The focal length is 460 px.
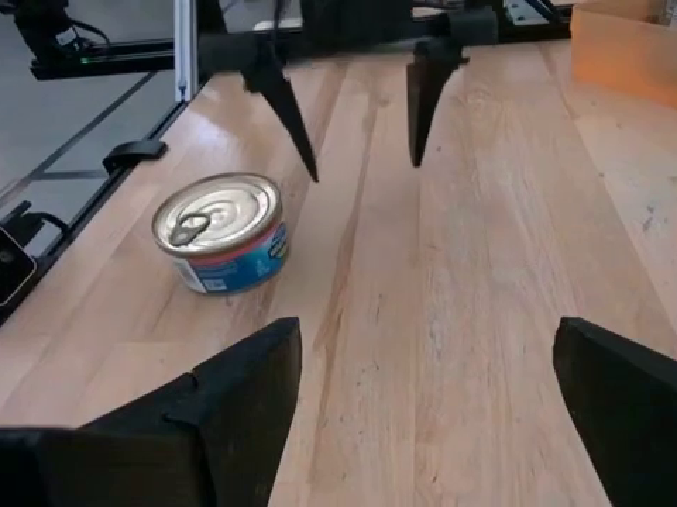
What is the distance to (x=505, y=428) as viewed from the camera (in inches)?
8.18

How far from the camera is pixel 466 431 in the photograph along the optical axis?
0.211 metres

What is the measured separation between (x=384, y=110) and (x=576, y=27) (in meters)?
0.213

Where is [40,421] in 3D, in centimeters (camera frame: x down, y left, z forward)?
(9.1, 15.9, 25.8)

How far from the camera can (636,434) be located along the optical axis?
0.071 m

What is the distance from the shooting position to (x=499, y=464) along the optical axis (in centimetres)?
19.7

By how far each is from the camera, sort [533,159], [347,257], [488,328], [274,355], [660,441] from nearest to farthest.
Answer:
[660,441]
[274,355]
[488,328]
[347,257]
[533,159]

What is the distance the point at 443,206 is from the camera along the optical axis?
13.36 inches

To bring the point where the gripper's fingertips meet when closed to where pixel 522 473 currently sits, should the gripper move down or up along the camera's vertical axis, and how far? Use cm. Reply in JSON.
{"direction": "down", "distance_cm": 7.8}

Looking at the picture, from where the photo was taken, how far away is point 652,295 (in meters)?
0.247

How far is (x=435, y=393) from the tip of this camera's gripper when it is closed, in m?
0.134

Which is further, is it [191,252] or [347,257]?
[347,257]

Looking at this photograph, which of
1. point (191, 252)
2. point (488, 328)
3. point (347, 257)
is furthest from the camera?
point (347, 257)

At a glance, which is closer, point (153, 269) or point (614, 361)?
point (614, 361)

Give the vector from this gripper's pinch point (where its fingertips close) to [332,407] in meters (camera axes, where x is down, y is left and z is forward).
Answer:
(0.059, 0.024, 0.125)

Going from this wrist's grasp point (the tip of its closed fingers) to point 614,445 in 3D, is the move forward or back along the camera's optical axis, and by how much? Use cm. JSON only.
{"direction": "back", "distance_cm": 3.0}

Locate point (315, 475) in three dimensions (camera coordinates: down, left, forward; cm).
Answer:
(10.2, 1.0, 20.9)

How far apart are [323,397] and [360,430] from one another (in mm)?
27

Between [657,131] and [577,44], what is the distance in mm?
139

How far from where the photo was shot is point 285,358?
92mm

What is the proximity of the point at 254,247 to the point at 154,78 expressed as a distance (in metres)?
0.483

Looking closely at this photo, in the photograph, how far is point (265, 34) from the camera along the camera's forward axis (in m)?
0.283

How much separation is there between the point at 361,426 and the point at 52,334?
212 millimetres

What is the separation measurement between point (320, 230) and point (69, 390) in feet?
0.597

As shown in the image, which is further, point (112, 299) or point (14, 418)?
point (112, 299)

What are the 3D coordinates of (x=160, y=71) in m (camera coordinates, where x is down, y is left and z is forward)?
(-0.252, 0.245, 0.654)

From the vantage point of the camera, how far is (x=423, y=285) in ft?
0.930
